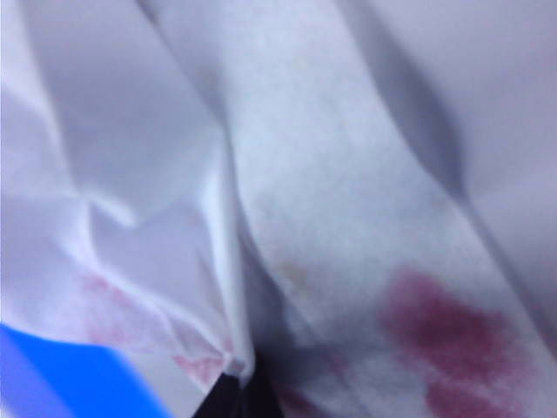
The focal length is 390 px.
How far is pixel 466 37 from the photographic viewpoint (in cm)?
5.7

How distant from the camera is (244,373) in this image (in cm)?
9.1

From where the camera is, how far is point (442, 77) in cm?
6.0

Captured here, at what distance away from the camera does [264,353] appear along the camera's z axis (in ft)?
0.36

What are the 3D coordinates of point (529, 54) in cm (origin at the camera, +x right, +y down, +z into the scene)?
(3.4, -2.1, 5.5)

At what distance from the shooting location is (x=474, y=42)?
0.185ft

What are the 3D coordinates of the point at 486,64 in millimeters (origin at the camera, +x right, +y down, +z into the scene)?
(29, -20, 57)

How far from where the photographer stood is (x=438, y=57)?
0.06 m

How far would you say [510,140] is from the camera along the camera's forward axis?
59mm

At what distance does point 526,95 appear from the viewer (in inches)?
2.22

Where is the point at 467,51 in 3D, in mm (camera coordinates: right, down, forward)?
(27, -22, 57)

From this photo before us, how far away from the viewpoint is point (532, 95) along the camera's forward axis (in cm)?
5.6
